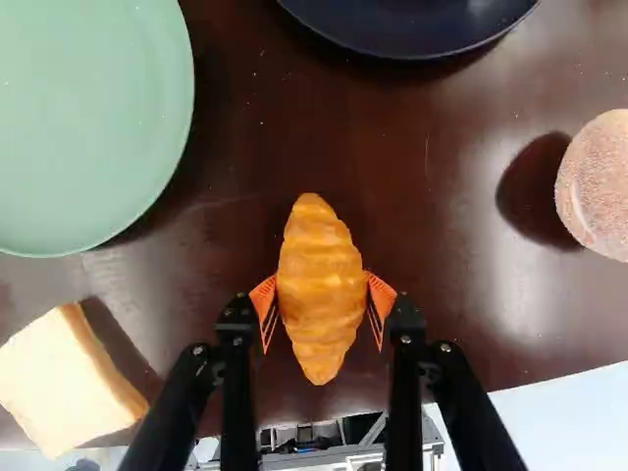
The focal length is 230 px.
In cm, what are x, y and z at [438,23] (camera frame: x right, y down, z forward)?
(8.4, -16.8, 16.6)

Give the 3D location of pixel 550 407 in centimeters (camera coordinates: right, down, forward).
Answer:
(106.1, 73.2, 105.5)

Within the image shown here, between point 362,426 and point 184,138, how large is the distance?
730 mm

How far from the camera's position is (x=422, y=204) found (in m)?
0.188

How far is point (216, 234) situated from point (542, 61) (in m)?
0.293

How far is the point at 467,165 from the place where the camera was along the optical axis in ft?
0.603

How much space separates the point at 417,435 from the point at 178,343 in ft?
0.649

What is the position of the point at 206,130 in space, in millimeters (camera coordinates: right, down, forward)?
(-91, -94, 179)

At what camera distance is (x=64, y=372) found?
0.595ft

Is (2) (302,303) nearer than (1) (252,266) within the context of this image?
Yes

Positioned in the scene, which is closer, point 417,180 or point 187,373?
point 187,373

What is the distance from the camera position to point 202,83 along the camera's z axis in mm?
175

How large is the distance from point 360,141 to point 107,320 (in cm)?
26.0

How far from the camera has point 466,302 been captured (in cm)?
19.8

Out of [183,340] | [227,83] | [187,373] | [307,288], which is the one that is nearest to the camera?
[187,373]

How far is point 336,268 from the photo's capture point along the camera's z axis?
15.1 cm

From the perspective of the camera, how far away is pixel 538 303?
0.652 ft

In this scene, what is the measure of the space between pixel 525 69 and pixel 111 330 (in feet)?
1.318

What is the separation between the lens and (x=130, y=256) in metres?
0.191

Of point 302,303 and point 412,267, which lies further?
point 412,267

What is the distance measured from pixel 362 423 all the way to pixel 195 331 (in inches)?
23.81

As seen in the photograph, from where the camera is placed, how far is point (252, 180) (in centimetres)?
18.4

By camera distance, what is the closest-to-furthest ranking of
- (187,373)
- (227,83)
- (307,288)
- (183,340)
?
(187,373), (307,288), (227,83), (183,340)
